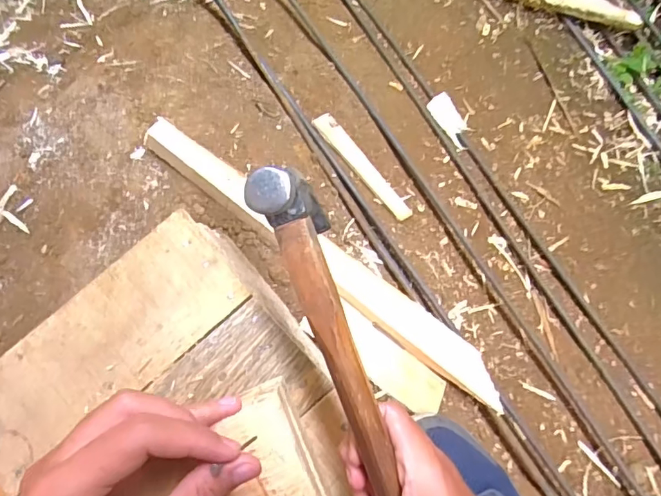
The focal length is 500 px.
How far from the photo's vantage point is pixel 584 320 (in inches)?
21.50

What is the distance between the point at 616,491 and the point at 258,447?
0.414m

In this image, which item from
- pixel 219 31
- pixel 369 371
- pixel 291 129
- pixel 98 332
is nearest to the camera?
pixel 98 332

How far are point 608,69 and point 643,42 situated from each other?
0.204ft

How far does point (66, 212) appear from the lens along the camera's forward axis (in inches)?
18.78

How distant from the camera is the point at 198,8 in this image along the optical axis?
635 millimetres

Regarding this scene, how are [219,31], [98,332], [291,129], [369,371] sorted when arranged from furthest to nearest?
[219,31], [291,129], [369,371], [98,332]

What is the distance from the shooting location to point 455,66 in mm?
637

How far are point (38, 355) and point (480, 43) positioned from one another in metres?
0.610

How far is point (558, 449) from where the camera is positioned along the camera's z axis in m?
0.508

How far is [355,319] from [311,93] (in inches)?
10.72

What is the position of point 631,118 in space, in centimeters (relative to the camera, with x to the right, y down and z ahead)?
(36.8, -15.8, 62.6)

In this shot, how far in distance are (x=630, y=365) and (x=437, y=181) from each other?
0.278 m

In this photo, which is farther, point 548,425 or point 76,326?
point 548,425

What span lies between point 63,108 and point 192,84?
137 millimetres

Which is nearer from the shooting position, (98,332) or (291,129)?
(98,332)

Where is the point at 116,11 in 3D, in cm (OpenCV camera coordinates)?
(-26.9, -29.6, 61.3)

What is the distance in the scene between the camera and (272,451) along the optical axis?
0.929 ft

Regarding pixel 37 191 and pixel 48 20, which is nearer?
pixel 37 191

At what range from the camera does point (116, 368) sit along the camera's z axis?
0.366m

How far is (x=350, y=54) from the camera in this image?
62.0 centimetres

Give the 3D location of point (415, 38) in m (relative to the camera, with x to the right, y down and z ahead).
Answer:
(0.109, -0.269, 0.645)

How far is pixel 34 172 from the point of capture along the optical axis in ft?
1.613
